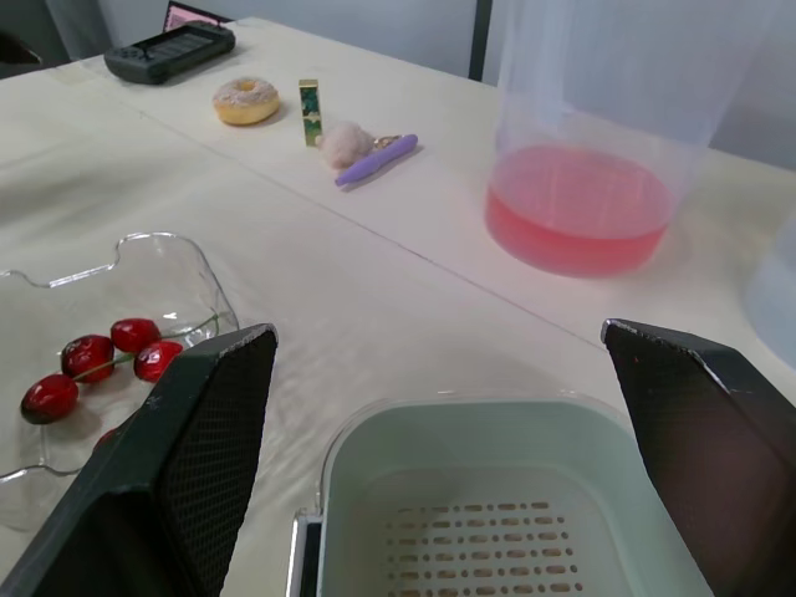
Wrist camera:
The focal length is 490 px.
[request] Which side edge of the image does the cherry seen at (51,398) manage to be nearer to than the donut, right or left?
[reply] left
[request] Is it a mistake to think the cherry seen at (51,398) is larger in real life than the donut?
[reply] yes
[request] Which would leave less of the scene visible when the robot holds it up to its camera, the cherry seen at (51,398) or the donut?
[reply] the donut
[request] If a radar at the camera scanned the scene, which of the donut or the cherry seen at (51,398) would give the longer echo delay?
[reply] the donut
[request] In a top-to-bottom list of what's in the photo, would the cherry seen at (51,398) be placed after the donut?
[reply] yes
[request] If the cherry seen at (51,398) slides right in the image, does the sideways gap between it and the donut get smaller?
[reply] yes
